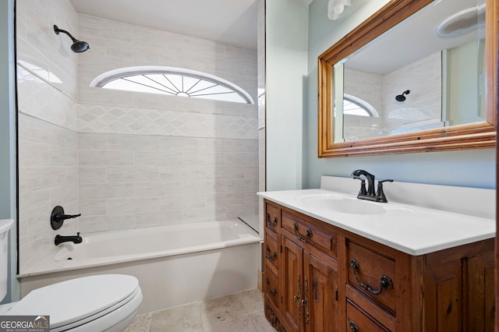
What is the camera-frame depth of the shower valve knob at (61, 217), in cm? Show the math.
Opposite edges: (53, 229), (80, 213)
Real size across the line of sight ≈ 25.1 cm
Apparent size = √((80 - 53)² + (229 - 213)²) = 31 px
Focal length ≈ 200 px
Distance = focal length × real size / apparent size = 200 × 25.1 / 31 = 161.9 cm
